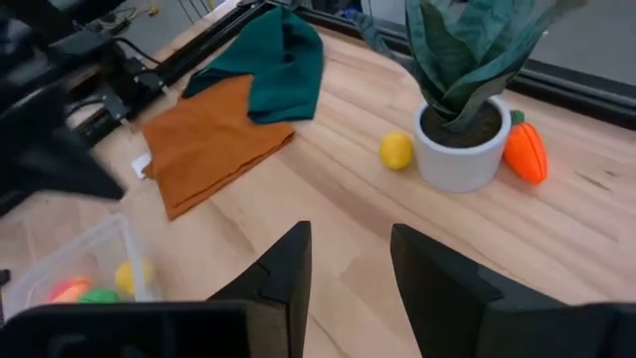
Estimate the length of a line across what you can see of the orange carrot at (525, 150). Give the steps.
True span: about 6.8 cm
Edges: (525, 120), (525, 179)
Span in the image = 179 - 120 = 59 px
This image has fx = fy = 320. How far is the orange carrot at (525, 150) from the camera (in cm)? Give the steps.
Depth = focal length * true span / span in the image = 320 * 6.8 / 59 = 36.9 cm
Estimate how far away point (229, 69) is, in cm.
61.0
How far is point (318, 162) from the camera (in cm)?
46.3
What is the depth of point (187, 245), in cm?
44.7
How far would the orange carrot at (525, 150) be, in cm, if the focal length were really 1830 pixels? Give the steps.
Depth = focal length * true span / span in the image = 1830 * 6.8 / 59 = 210.9 cm
